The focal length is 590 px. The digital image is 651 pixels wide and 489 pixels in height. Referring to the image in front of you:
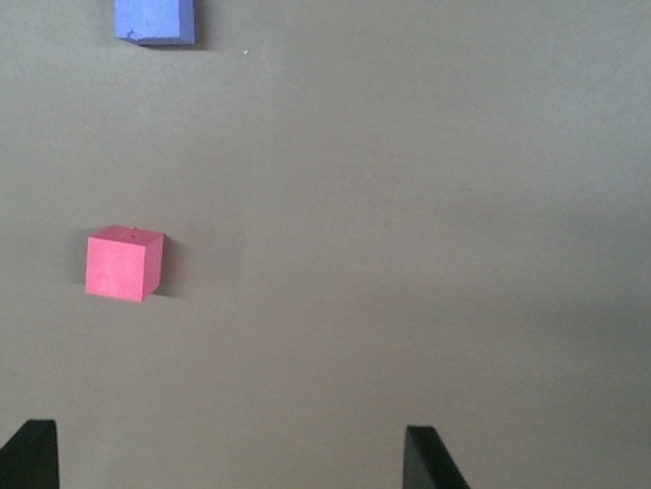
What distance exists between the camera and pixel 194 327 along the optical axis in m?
0.64

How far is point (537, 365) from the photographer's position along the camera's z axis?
639 mm

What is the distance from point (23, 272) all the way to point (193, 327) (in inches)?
7.98

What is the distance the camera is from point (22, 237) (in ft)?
2.04

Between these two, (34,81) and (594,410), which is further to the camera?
(594,410)

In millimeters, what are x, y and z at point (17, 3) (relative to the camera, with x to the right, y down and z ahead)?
(-316, -248, 569)

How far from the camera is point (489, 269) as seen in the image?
2.027 feet

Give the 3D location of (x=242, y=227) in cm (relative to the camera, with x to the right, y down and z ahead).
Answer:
(-8.9, -1.9, 61.5)

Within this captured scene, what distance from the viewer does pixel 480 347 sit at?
0.64 meters

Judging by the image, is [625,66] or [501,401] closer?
[625,66]

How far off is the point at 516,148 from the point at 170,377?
0.44m

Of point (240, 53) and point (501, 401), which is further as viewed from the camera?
point (501, 401)

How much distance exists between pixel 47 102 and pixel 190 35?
6.91 inches

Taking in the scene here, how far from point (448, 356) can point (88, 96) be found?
1.529 ft

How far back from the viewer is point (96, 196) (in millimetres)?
611

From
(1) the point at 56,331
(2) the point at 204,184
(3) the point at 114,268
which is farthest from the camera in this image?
(1) the point at 56,331

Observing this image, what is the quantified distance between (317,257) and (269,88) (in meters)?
0.18

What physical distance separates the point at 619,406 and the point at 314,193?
0.39 m

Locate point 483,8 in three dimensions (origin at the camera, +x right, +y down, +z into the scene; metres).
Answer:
(0.147, -0.222, 0.563)

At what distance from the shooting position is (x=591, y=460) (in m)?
0.66

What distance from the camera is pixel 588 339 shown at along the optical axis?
0.63 m

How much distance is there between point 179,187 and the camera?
1.990 feet

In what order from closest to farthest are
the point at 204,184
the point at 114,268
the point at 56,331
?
the point at 114,268
the point at 204,184
the point at 56,331
